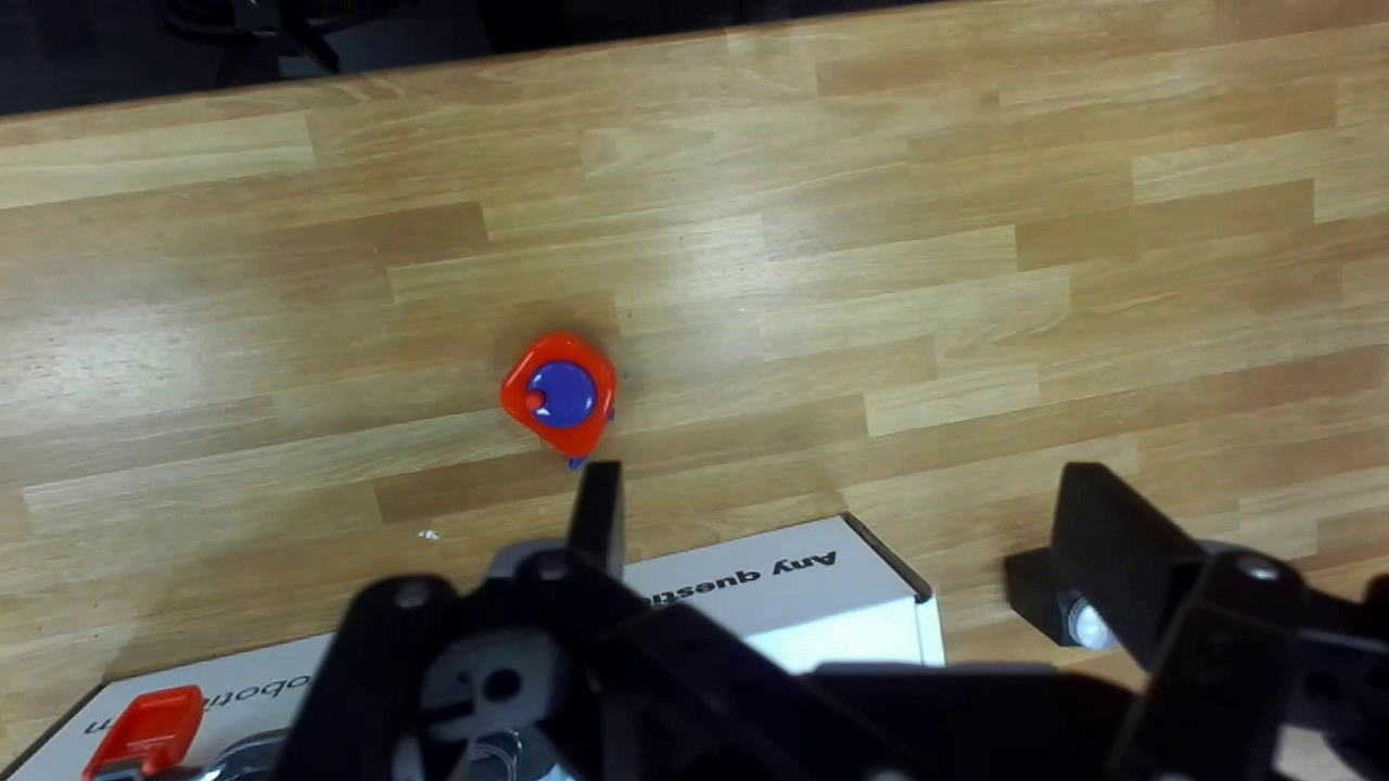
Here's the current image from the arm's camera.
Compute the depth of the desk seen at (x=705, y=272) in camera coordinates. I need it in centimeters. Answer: 42.9 cm.
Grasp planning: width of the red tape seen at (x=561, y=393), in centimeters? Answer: 5.5 cm.
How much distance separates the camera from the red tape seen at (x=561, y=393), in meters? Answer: 0.397 m.
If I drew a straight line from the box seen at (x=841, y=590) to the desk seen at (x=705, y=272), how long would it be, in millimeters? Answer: 179 mm.
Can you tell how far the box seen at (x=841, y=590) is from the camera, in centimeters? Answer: 37.3 cm.
